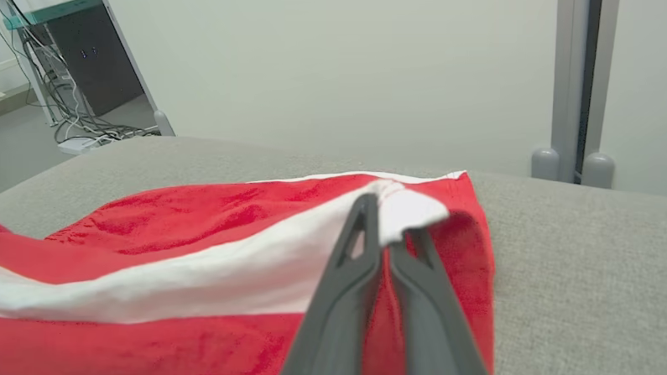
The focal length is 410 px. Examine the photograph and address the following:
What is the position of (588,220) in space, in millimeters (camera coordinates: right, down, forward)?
(172, 22, 259)

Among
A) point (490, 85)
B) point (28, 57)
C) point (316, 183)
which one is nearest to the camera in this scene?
point (316, 183)

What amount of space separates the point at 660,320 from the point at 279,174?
1.066ft

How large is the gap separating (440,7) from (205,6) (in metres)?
0.502

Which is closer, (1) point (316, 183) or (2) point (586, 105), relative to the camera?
(1) point (316, 183)

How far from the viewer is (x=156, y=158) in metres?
0.521

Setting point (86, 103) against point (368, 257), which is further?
point (86, 103)

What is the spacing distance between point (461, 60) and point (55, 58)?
5.591ft

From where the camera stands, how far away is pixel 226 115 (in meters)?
1.007

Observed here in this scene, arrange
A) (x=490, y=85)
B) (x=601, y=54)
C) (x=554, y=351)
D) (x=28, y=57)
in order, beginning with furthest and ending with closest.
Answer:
(x=28, y=57) → (x=490, y=85) → (x=601, y=54) → (x=554, y=351)

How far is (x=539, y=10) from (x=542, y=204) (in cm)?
32.5

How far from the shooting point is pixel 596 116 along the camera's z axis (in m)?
0.505

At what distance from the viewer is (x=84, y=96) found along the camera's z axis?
1819 millimetres

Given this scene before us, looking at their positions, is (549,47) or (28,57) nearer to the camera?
(549,47)

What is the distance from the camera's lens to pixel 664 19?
408 millimetres

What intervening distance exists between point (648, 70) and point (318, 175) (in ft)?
1.364

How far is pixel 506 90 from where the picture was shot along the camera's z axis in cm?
56.2

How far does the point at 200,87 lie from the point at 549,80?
30.46 inches

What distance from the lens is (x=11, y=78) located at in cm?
226.7

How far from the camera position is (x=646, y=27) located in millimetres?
422

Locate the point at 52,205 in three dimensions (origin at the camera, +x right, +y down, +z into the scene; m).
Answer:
(-0.284, 0.018, 0.457)

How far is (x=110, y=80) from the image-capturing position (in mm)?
1929

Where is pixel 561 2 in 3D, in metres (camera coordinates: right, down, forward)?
(0.276, -0.226, 0.464)
